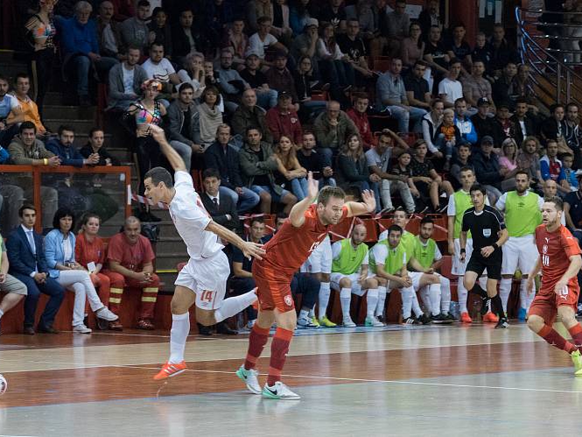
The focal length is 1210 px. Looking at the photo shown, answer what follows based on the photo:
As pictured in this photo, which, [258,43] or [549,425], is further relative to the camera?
[258,43]

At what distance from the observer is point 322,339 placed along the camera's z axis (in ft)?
51.1

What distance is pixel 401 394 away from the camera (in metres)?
9.76

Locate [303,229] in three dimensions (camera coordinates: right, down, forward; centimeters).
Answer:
(10, 8, 982)

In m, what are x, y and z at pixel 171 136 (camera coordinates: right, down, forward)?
(-1.89, -1.30, 19.16)

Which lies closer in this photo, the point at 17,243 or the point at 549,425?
the point at 549,425

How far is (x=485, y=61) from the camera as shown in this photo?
25.4 m

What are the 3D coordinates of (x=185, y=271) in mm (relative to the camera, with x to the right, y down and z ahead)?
(-924, 462, 10674)

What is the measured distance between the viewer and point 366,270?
60.5ft

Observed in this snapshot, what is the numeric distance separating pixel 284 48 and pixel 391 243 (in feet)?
17.7

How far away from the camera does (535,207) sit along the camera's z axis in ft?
63.9

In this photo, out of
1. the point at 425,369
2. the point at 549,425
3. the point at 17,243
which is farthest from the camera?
the point at 17,243

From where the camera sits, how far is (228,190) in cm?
1798

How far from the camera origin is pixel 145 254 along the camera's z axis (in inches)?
679

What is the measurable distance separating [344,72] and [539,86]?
561 cm

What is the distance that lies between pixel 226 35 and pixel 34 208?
6.49m

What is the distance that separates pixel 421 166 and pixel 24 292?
8.09m

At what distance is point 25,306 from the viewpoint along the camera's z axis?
16.3 metres

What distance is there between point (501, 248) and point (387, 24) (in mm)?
7864

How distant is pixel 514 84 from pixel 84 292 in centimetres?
1251

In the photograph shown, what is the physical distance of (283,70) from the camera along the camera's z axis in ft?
71.3

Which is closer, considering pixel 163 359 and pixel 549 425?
pixel 549 425

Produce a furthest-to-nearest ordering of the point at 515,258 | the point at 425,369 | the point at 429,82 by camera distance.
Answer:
the point at 429,82
the point at 515,258
the point at 425,369
